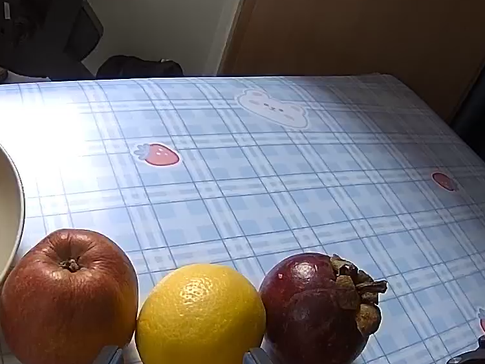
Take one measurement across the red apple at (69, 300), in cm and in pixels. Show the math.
Real size ≈ 6.2 cm
Edge pixels: (7, 342), (130, 261)
Apparent size = √((130 - 7)² + (342 - 261)²) = 147 px
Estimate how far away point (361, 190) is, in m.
0.359
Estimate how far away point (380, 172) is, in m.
0.383
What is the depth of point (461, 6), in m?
0.455
